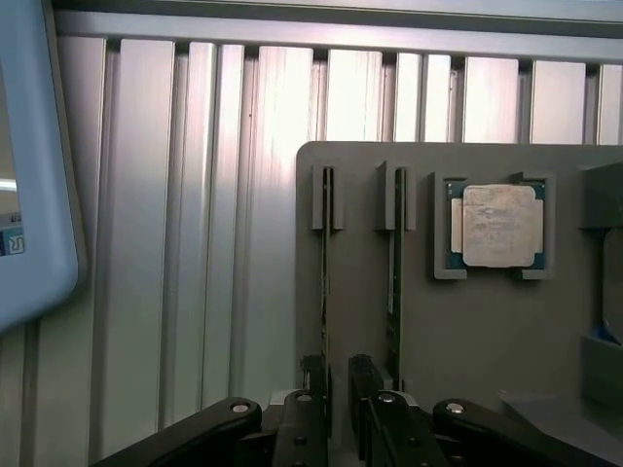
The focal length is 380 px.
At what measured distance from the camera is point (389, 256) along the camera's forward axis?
0.676ft

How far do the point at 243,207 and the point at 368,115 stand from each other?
0.089 metres

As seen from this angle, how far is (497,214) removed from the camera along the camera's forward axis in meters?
0.199

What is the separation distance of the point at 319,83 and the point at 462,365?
18.1 centimetres

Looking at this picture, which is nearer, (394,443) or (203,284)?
(394,443)

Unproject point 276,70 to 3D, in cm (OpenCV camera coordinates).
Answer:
(-1.9, -9.7, 22.0)

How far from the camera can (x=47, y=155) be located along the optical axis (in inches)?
7.35

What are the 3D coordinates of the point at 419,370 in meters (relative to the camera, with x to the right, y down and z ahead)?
(0.060, 0.073, 0.212)

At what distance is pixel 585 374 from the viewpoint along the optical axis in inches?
8.30

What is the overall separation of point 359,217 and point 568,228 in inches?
4.66

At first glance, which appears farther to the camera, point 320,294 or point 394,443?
point 320,294

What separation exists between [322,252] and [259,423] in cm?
12.0

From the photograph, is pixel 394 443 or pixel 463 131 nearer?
pixel 394 443

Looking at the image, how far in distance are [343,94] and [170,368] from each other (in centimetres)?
18.6

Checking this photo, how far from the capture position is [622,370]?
0.188 meters

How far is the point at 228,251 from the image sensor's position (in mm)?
219

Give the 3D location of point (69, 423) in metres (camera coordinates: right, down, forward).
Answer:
(-0.138, 0.106, 0.217)

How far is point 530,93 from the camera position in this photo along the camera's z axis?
22.3 cm

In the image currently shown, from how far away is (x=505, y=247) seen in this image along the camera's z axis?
0.200 metres

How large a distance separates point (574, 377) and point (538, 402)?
0.083 feet

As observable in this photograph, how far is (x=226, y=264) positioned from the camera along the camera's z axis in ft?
0.717
